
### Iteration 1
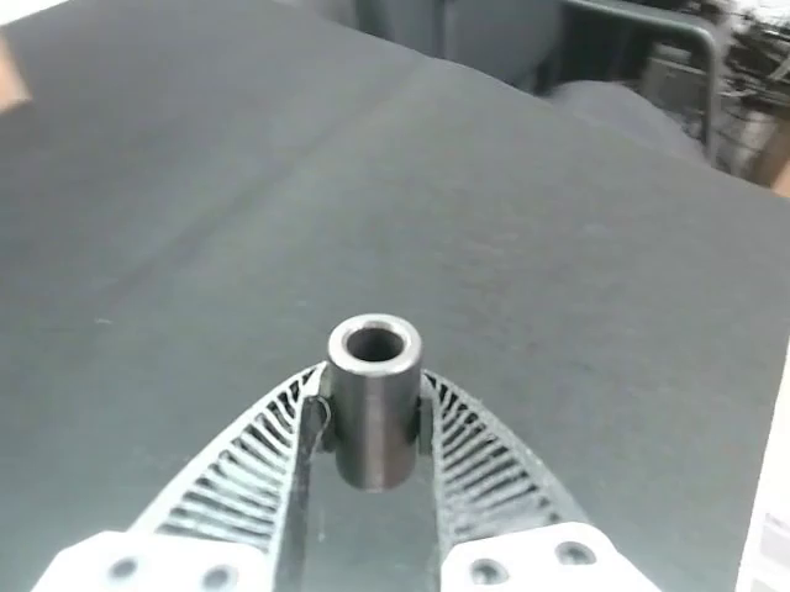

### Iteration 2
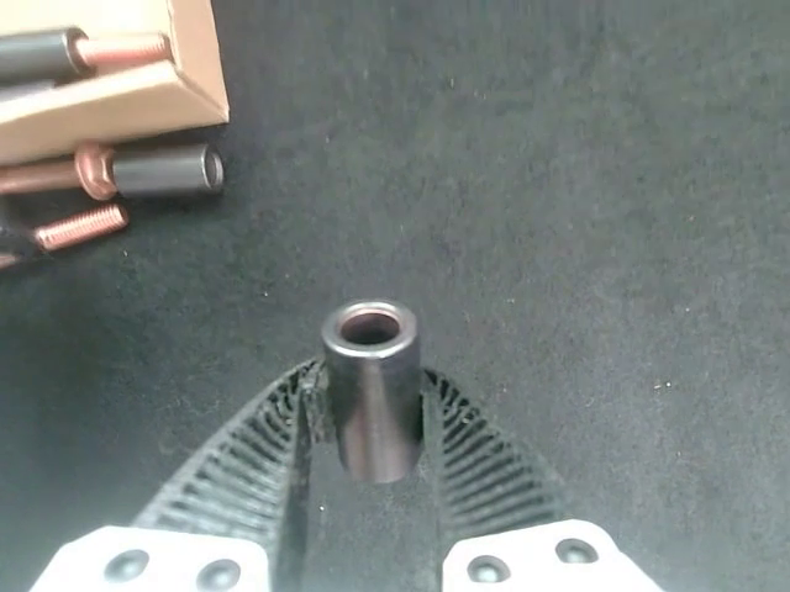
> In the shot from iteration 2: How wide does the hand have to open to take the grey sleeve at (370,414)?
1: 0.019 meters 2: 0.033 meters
1: 0.019 meters
